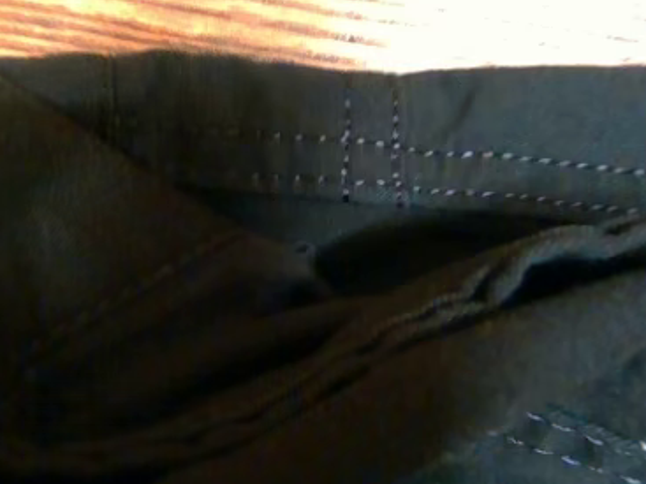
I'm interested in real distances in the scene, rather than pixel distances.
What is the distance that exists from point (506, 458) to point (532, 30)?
8.0 cm

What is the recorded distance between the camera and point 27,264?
10.1 cm

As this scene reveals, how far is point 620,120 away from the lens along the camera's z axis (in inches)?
4.43

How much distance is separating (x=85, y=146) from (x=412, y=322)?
0.223 feet

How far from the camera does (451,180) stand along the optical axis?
109 millimetres

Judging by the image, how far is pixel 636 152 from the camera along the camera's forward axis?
112 millimetres

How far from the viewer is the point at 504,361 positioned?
10.3 cm

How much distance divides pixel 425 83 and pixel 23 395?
95mm

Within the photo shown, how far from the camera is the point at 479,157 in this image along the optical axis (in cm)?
10.9

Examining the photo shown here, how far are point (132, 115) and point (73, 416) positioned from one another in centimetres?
5.7

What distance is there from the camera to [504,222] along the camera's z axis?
0.110m

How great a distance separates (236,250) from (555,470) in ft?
0.236

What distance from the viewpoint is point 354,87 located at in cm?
10.8

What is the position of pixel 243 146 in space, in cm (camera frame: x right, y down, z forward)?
(-1.5, -1.8, 10.6)

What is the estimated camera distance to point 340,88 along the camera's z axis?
108 mm

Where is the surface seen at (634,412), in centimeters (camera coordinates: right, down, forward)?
(5.7, 3.2, 11.3)

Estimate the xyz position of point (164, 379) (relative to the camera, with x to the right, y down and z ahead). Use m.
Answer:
(-0.029, 0.025, 0.102)

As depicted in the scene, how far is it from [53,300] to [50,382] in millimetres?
15
